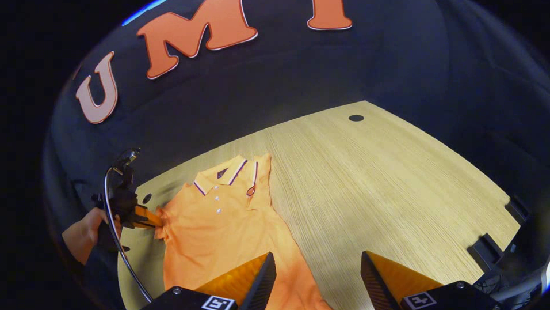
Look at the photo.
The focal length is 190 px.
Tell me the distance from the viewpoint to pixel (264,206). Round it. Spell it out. thirty-five centimetres
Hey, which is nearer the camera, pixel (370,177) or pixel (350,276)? pixel (350,276)
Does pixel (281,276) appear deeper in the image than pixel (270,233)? no
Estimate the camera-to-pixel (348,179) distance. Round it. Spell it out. thirty-five centimetres
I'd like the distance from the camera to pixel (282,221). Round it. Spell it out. thirty-one centimetres
